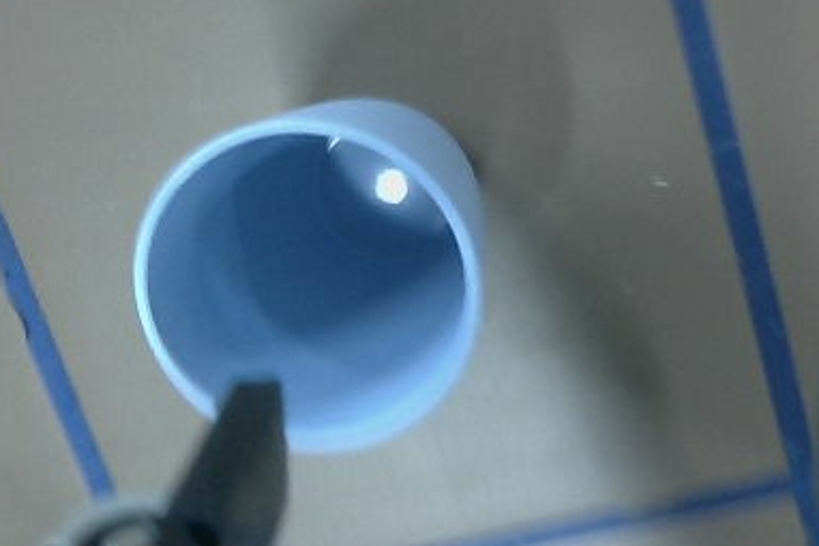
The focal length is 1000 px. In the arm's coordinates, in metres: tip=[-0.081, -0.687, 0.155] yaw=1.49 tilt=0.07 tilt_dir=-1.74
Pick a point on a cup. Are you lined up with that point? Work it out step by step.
Cup: at (311, 243)
Where the gripper would land: (561, 184)
Gap right in the picture: about -0.077 m
Gap up in the picture: about -0.015 m
Picture right, in the arm's axes = (cos(yaw), sin(yaw)) = (cos(1.49), sin(1.49)) = (0.081, 0.997)
Picture up, in the arm's axes = (-sin(yaw), cos(yaw)) = (-0.997, 0.081)
Move = gap right * picture right + gap up * picture up = -0.077 * (0.081, 0.997) + (-0.015) * (-0.997, 0.081) = (0.009, -0.078) m
New position = tip + move = (-0.081, -0.687) + (0.009, -0.078) = (-0.072, -0.765) m
Distance to move = sqrt(0.009^2 + (-0.078)^2) = 0.079 m
Lined up (within 0.02 m)? 0.079 >= 0.02, so no
